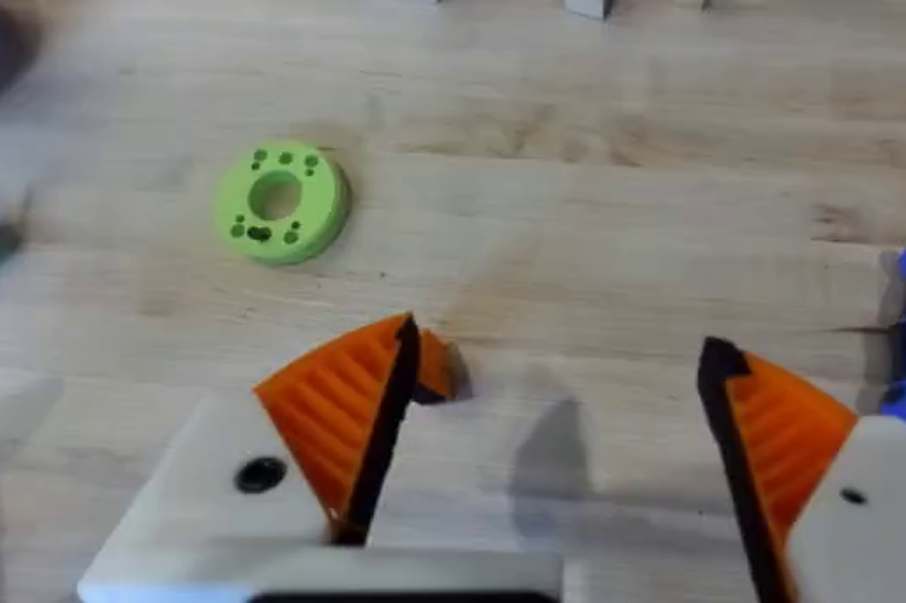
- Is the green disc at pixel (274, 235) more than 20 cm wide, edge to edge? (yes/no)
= No.
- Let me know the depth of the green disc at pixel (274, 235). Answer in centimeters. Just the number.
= 43.3
